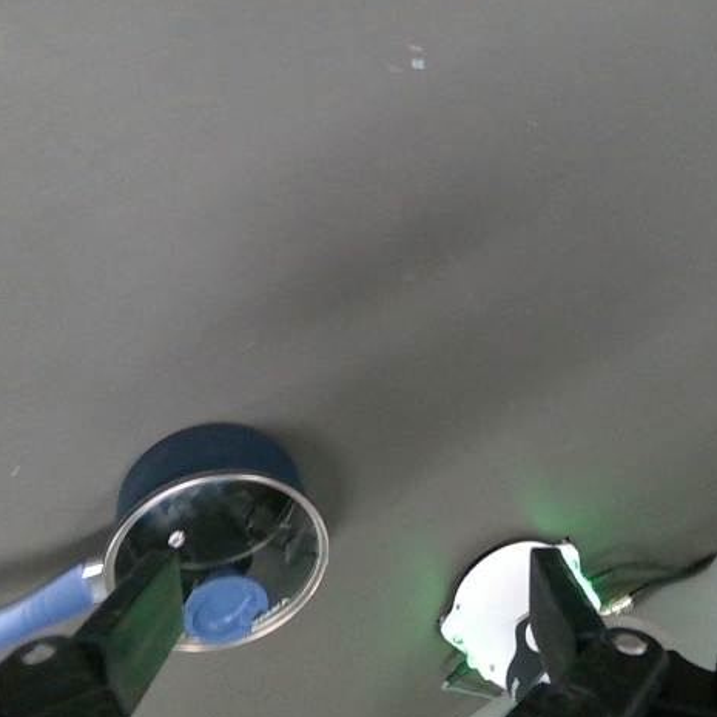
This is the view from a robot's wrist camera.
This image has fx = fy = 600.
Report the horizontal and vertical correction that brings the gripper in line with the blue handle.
0.243 m to the left, 0.142 m down
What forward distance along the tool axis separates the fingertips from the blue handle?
0.266 m
